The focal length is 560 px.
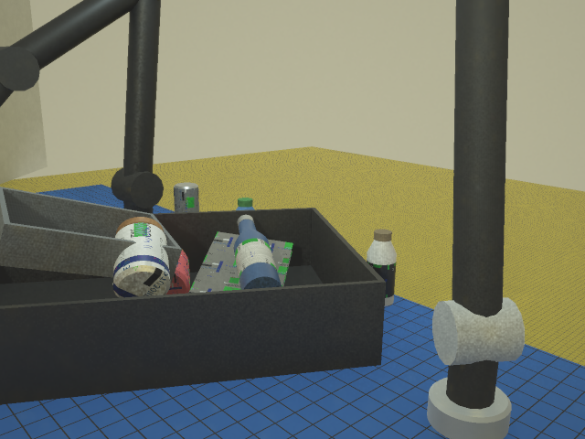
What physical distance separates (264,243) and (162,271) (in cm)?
19.6

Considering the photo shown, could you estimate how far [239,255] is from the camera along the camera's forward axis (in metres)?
0.893

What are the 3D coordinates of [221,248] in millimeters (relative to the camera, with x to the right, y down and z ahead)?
(-124, 51, 989)

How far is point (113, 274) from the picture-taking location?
0.774 meters

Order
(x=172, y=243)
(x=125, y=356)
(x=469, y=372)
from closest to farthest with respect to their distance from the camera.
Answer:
(x=469, y=372)
(x=125, y=356)
(x=172, y=243)

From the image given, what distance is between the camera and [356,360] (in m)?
0.743

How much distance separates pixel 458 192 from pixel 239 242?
1.417 feet

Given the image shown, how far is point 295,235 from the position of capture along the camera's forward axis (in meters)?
1.099

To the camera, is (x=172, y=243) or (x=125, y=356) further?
(x=172, y=243)

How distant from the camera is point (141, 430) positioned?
2.029 ft

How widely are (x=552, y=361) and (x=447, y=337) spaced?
0.272m

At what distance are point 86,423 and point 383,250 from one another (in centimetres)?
50.7

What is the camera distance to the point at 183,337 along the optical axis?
68.7 cm

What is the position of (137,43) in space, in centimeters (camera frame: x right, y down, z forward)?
(-31.8, -36.1, 116.3)

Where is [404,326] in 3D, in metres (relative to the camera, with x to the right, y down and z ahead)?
(0.174, 0.167, 0.864)

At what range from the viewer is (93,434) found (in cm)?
61.1

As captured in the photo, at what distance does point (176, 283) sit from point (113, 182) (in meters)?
0.452

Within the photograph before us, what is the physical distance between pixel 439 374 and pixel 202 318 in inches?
12.46

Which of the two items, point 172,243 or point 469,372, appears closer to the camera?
point 469,372

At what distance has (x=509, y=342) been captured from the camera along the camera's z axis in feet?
1.870

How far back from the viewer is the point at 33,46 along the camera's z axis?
105.4cm

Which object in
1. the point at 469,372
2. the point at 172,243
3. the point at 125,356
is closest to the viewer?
the point at 469,372

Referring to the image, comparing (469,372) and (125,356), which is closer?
(469,372)
